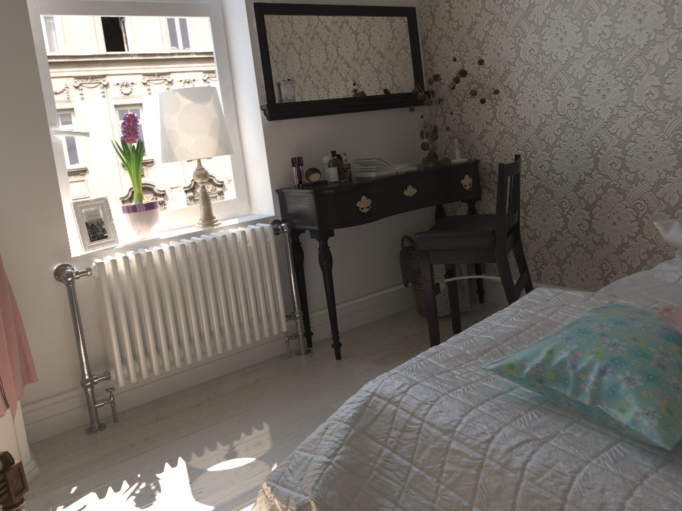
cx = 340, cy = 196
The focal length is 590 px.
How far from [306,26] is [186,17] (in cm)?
60

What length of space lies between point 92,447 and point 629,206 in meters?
2.43

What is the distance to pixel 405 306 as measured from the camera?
3415 millimetres

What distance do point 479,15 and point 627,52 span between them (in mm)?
852

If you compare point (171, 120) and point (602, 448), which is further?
point (171, 120)

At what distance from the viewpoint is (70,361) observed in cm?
240

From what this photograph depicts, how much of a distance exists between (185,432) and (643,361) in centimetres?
180

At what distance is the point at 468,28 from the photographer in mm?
3179

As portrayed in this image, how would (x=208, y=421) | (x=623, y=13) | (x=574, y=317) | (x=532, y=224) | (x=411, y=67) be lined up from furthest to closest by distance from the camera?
(x=411, y=67), (x=532, y=224), (x=623, y=13), (x=208, y=421), (x=574, y=317)

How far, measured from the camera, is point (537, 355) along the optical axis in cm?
109

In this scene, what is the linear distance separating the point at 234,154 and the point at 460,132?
1.28 metres

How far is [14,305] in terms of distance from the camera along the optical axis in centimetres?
205

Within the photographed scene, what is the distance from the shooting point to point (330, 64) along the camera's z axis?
10.2 ft

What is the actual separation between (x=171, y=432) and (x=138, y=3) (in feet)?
6.29

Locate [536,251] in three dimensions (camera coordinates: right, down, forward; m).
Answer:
(1.02, 0.29, 3.05)

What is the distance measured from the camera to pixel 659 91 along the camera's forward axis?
2.42m

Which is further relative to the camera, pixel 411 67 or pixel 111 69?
pixel 411 67

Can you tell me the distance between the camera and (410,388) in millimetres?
1237

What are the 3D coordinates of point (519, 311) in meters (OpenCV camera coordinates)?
(0.46, 0.30, 1.52)

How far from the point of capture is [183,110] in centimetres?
263

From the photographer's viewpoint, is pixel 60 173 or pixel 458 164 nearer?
pixel 60 173

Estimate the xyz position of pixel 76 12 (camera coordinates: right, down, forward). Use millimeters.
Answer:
(-1180, -823, 2626)

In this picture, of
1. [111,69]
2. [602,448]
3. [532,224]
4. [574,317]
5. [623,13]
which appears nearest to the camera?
[602,448]
